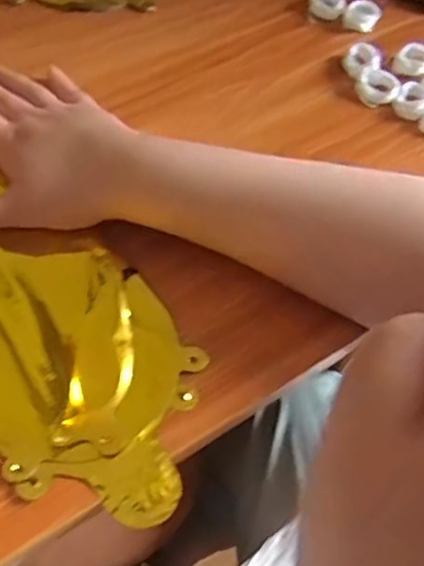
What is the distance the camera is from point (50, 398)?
313 mm

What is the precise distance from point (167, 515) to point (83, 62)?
0.352 m

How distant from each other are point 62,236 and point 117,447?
135mm

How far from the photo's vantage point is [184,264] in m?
0.369

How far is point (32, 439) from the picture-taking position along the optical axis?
0.306 meters

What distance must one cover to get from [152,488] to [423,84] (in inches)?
14.27

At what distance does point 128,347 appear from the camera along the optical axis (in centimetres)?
33.7

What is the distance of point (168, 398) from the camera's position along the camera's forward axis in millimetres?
329

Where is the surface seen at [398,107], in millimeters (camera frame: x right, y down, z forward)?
(141, -132, 468)

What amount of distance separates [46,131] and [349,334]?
22.5 centimetres

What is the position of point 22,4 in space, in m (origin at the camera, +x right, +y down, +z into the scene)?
(-0.151, -0.222, 0.487)

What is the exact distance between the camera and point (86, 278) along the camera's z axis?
0.352 metres

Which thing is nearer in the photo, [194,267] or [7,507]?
[7,507]

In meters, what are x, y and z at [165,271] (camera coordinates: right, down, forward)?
(-0.029, -0.007, 0.369)

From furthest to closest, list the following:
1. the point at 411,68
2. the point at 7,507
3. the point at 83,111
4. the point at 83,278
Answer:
the point at 411,68
the point at 83,111
the point at 83,278
the point at 7,507

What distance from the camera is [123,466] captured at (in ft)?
1.005

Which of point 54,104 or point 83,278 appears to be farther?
point 54,104

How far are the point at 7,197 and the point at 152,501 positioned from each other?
19.7cm

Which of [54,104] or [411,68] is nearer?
[54,104]

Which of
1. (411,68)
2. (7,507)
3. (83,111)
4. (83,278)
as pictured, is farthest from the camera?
(411,68)

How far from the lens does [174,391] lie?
1.088ft

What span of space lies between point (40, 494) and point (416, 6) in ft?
1.601

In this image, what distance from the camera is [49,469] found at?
0.985 feet
